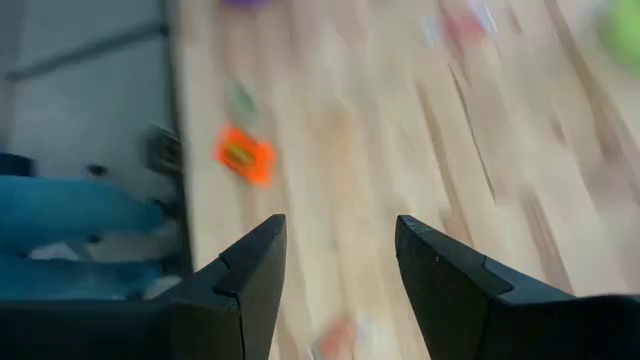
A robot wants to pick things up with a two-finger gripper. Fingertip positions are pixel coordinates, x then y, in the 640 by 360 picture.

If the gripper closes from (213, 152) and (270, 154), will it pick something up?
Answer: No

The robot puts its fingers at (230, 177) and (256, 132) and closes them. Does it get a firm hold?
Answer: Yes

